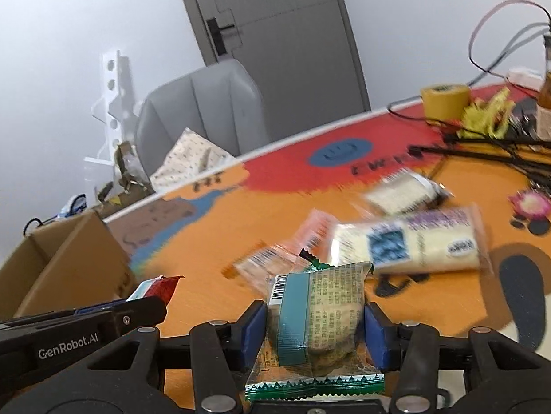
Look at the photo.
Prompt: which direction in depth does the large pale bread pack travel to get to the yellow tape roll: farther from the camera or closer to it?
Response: Farther.

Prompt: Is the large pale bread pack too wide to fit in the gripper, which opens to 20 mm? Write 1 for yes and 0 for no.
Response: 1

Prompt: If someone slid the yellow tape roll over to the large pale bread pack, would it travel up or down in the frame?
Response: Down.

